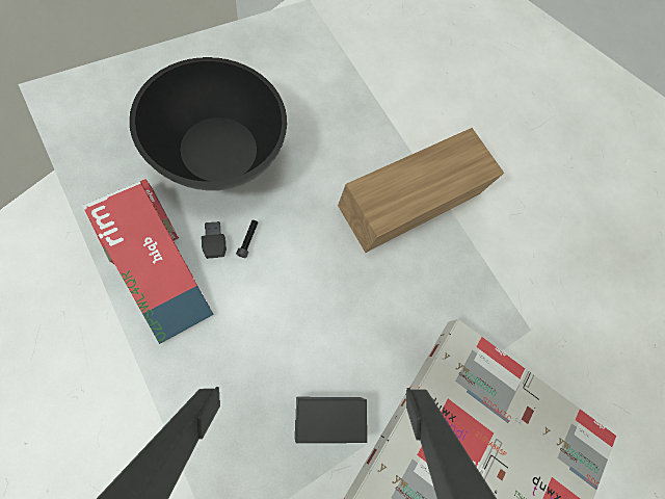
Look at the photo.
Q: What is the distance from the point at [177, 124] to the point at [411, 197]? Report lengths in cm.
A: ~20.9 cm.
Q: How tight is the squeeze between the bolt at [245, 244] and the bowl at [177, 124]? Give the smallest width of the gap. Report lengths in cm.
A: ~3.0 cm.
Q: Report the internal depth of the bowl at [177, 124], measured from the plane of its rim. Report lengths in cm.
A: ~4.3 cm.
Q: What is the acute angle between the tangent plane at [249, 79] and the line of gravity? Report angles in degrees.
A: ~15 deg.
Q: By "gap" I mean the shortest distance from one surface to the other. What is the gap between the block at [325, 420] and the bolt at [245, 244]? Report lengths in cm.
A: ~11.5 cm.
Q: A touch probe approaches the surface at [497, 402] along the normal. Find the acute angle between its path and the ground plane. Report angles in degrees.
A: ~90 deg.
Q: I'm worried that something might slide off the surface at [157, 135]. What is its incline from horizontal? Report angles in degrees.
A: ~60 deg.
